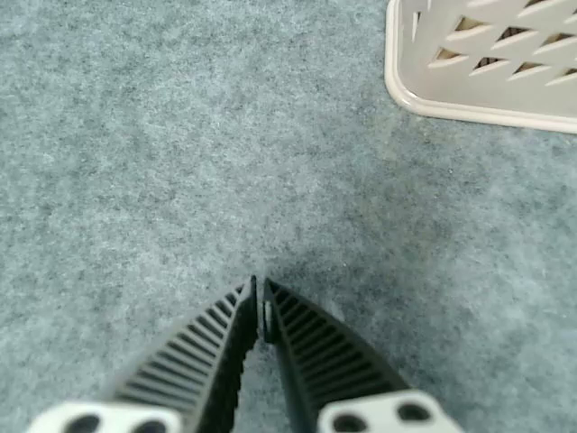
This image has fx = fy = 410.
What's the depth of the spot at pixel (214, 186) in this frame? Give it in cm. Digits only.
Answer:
16
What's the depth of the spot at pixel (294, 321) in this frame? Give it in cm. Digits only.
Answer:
11
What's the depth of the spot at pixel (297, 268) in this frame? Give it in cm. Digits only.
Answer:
15
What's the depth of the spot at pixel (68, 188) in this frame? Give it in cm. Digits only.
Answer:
15
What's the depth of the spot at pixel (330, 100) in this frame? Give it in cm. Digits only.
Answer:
17
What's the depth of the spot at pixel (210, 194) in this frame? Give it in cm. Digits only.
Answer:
16
